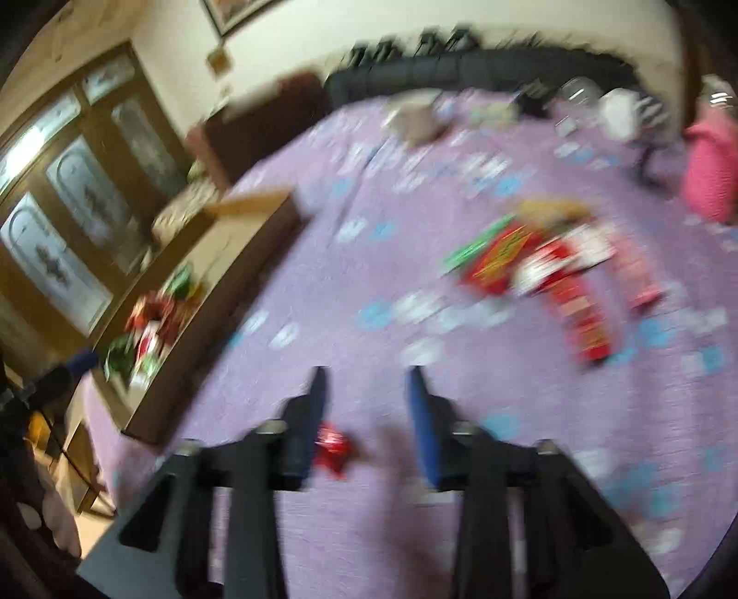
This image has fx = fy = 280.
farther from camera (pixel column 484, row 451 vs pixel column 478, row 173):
pixel column 478, row 173
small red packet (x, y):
column 332, row 449
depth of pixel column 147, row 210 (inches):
86.2
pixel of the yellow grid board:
Yellow grid board not found
